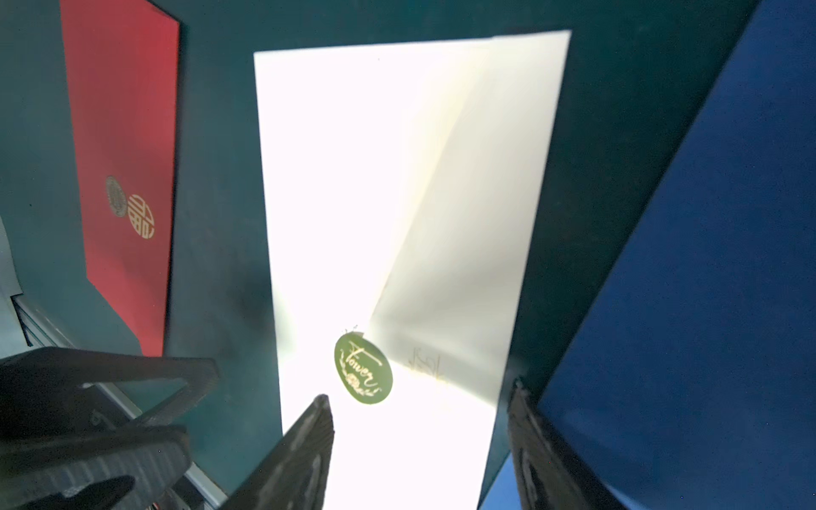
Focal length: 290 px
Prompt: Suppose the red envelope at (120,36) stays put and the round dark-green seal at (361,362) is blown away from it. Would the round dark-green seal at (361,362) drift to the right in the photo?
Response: Yes

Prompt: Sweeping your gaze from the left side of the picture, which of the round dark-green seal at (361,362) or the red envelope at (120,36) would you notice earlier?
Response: The red envelope

